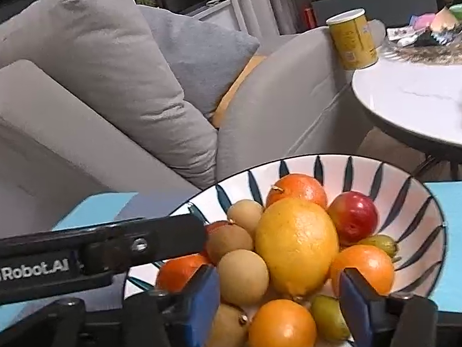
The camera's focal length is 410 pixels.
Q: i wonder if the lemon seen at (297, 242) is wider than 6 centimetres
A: Nope.
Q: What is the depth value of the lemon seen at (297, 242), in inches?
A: 8.0
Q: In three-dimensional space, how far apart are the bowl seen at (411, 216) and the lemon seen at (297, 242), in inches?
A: 2.8
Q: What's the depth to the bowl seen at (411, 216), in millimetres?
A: 226
